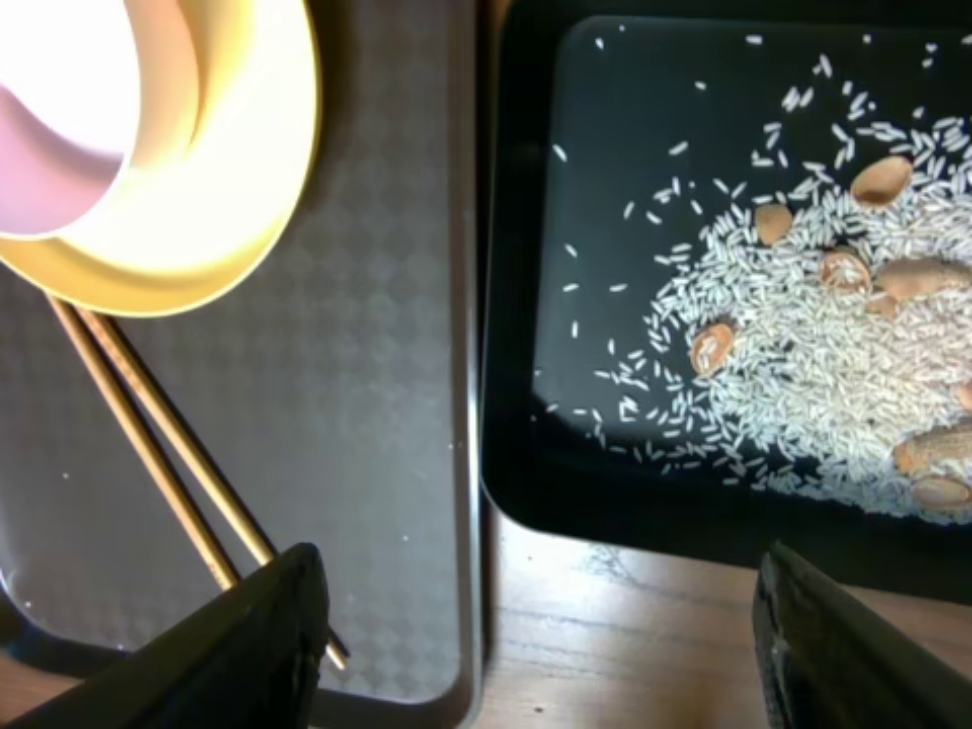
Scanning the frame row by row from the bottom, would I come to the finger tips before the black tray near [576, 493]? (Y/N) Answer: Y
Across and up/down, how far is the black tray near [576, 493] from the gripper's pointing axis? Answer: right 16 mm, down 85 mm
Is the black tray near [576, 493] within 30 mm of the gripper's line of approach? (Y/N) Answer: N
